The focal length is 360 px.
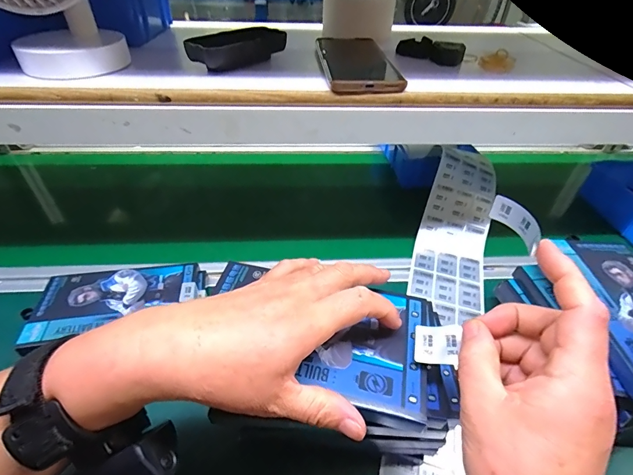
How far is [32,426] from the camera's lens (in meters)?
0.189

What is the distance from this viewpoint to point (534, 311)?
0.219 metres

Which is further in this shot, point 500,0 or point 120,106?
point 500,0

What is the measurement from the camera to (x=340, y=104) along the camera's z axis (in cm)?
35.4

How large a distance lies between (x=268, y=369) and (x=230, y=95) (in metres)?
0.264

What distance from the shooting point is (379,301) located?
0.228 meters

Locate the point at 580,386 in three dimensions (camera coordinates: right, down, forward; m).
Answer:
(0.123, 0.070, 0.166)

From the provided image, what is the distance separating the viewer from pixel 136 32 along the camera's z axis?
1.474ft

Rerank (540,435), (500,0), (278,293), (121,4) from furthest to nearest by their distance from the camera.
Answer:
(500,0), (121,4), (278,293), (540,435)

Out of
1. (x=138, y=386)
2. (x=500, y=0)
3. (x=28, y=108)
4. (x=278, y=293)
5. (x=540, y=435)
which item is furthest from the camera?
(x=500, y=0)

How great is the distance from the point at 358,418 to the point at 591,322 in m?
0.132

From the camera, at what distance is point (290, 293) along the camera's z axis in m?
0.226

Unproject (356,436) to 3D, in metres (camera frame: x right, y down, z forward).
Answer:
(0.023, 0.115, 0.206)

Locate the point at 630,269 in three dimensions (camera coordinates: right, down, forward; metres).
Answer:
(0.314, 0.032, 0.356)

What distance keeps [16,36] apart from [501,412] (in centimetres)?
53.5

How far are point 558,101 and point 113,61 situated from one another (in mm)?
465

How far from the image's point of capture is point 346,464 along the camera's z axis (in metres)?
0.322

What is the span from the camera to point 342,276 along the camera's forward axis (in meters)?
0.247

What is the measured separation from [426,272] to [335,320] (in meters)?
0.307

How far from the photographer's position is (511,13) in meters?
0.820

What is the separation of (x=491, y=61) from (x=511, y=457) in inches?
17.19

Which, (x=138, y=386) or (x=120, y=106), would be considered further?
(x=120, y=106)

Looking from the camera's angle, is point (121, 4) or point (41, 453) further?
point (121, 4)
